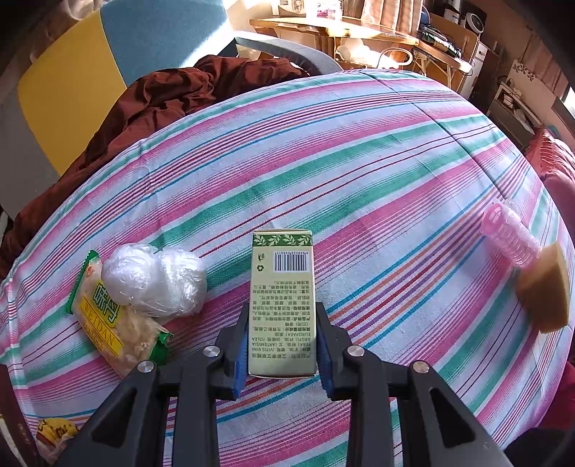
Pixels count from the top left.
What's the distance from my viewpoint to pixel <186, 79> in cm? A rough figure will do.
About 29 centimetres.
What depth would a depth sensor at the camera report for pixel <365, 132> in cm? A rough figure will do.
About 18 centimetres.
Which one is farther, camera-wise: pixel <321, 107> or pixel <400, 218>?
Pixel <321, 107>.
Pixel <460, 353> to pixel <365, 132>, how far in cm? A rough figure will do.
About 21 centimetres.
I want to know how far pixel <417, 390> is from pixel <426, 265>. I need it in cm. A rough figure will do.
About 10 centimetres.
